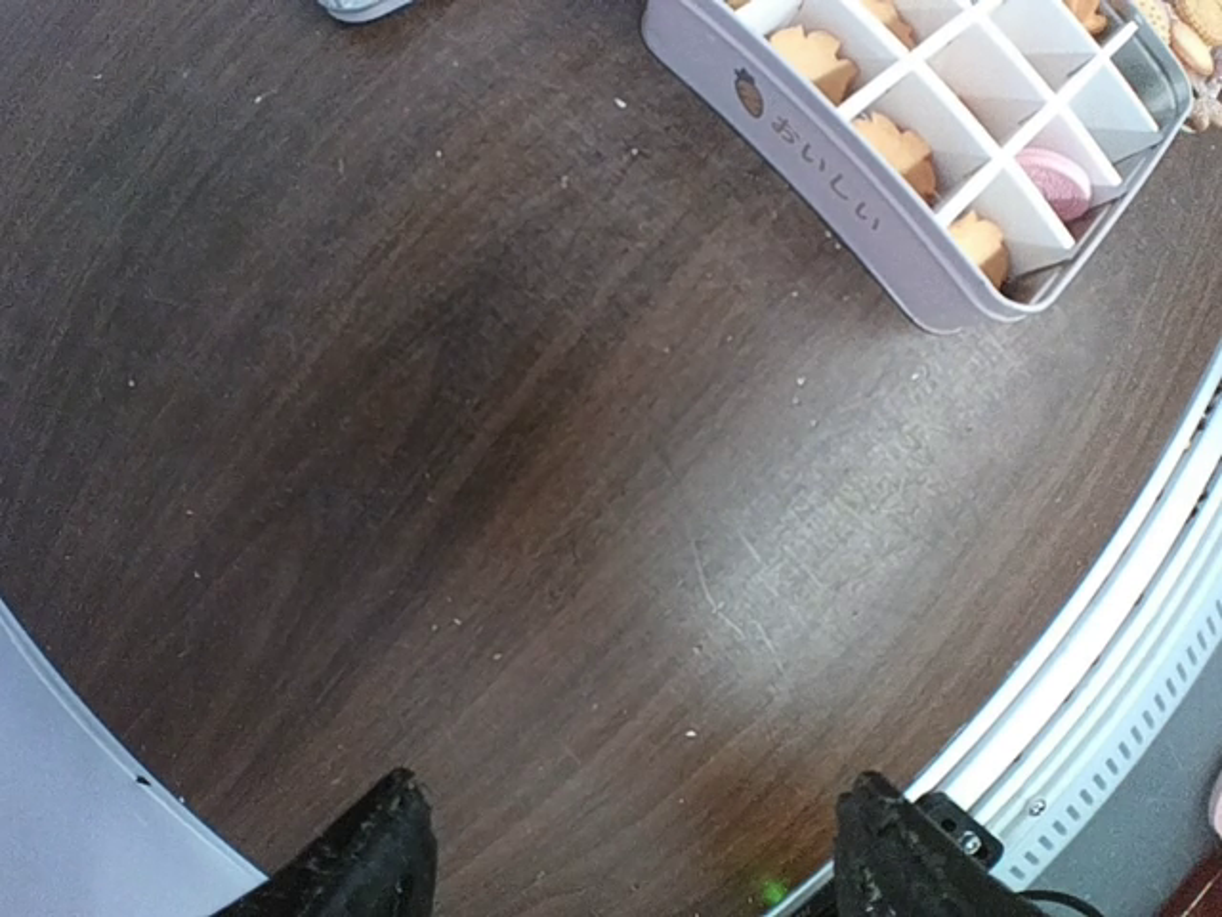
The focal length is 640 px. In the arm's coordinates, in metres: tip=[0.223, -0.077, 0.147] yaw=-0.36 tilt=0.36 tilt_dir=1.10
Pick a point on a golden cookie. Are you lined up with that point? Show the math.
Golden cookie: at (902, 148)
Going straight down, the gripper lands at: (618, 596)
Error right in the image ~ 0.103 m
Error up in the image ~ 0.165 m
Image right, in the arm's axes = (cos(yaw), sin(yaw)) = (cos(-0.36), sin(-0.36)) = (0.936, -0.352)
Image up, in the arm's axes = (-sin(yaw), cos(yaw)) = (0.352, 0.936)
Move = error right * image right + error up * image up = 0.103 * (0.936, -0.352) + 0.165 * (0.352, 0.936) = (0.154, 0.118) m
Target = tip + move = (0.223, -0.077) + (0.154, 0.118) = (0.377, 0.041) m
Distance to move = sqrt(0.154**2 + 0.118**2) = 0.194 m
Lined up (within 0.02 m)? 0.194 >= 0.02, so no
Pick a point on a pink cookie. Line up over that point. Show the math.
Pink cookie: at (1058, 176)
Going straight down, the gripper lands at: (618, 596)
Error right in the image ~ 0.164 m
Error up in the image ~ 0.159 m
Image right, in the arm's axes = (cos(yaw), sin(yaw)) = (cos(-0.36), sin(-0.36)) = (0.936, -0.352)
Image up, in the arm's axes = (-sin(yaw), cos(yaw)) = (0.352, 0.936)
Move = error right * image right + error up * image up = 0.164 * (0.936, -0.352) + 0.159 * (0.352, 0.936) = (0.209, 0.091) m
Target = tip + move = (0.223, -0.077) + (0.209, 0.091) = (0.432, 0.014) m
Distance to move = sqrt(0.209**2 + 0.091**2) = 0.228 m
Lined up already (within 0.02 m)? 0.228 >= 0.02, so no
